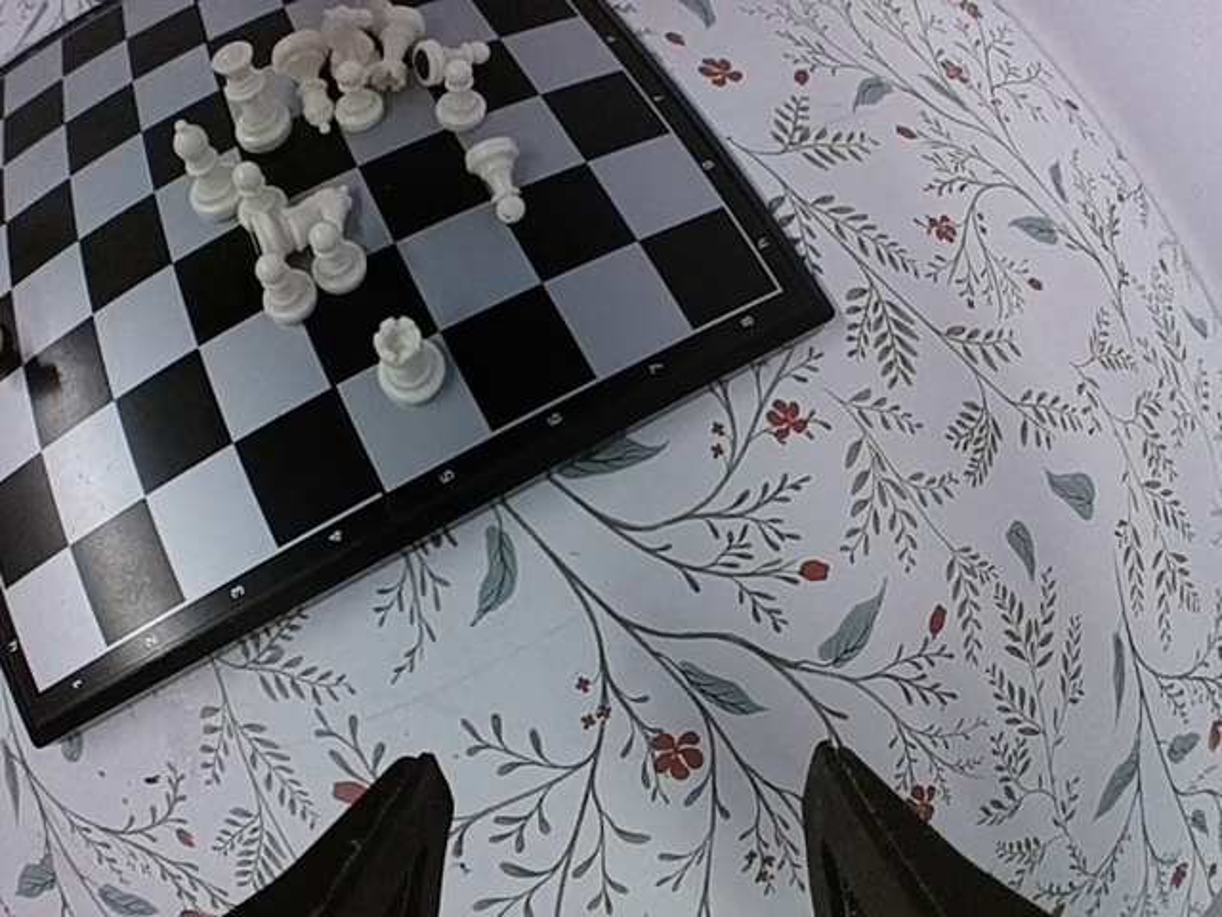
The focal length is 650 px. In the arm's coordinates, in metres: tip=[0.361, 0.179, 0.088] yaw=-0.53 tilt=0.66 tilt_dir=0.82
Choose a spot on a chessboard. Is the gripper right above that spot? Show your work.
Chessboard: at (210, 463)
Going straight down, the gripper lands at: (573, 702)
Error right in the image: about -0.100 m
Error up in the image: about 0.064 m
Image right, in the arm's axes = (cos(yaw), sin(yaw)) = (cos(-0.53), sin(-0.53)) = (0.863, -0.506)
Image up, in the arm's axes = (-sin(yaw), cos(yaw)) = (0.506, 0.863)
Move = error right * image right + error up * image up = -0.100 * (0.863, -0.506) + 0.064 * (0.506, 0.863) = (-0.054, 0.106) m
New position = tip + move = (0.361, 0.179) + (-0.054, 0.106) = (0.307, 0.285) m
Length of the move = sqrt((-0.054)^2 + 0.106^2) = 0.119 m
Lined up (within 0.02 m)? 0.119 >= 0.02, so no
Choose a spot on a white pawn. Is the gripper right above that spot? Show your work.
White pawn: at (337, 268)
Going straight down, the gripper lands at: (573, 702)
Error right in the image: about -0.066 m
Error up in the image: about 0.116 m
Image right, in the arm's axes = (cos(yaw), sin(yaw)) = (cos(-0.53), sin(-0.53)) = (0.863, -0.506)
Image up, in the arm's axes = (-sin(yaw), cos(yaw)) = (0.506, 0.863)
Move = error right * image right + error up * image up = -0.066 * (0.863, -0.506) + 0.116 * (0.506, 0.863) = (0.002, 0.134) m
New position = tip + move = (0.361, 0.179) + (0.002, 0.134) = (0.363, 0.313) m
Length of the move = sqrt(0.002^2 + 0.134^2) = 0.134 m
Lined up (within 0.02 m)? 0.134 >= 0.02, so no
